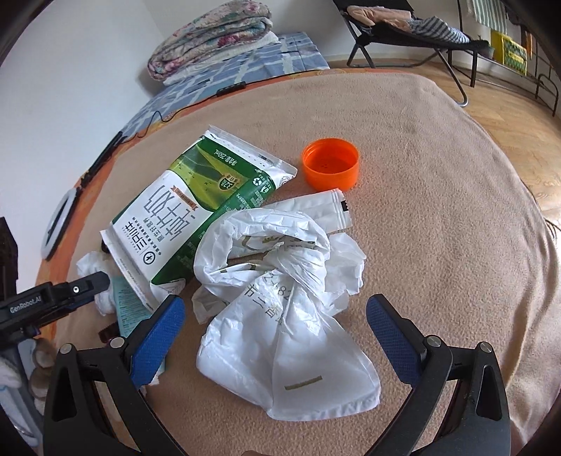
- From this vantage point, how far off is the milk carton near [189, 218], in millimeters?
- 135 millimeters
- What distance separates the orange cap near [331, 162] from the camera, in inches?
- 7.0 inches
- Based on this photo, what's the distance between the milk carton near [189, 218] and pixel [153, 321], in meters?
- 0.074 meters
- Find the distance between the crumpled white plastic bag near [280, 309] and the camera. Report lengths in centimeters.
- 9.4 centimeters
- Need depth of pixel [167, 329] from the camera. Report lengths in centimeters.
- 8.5 centimeters
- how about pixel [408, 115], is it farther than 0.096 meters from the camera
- yes
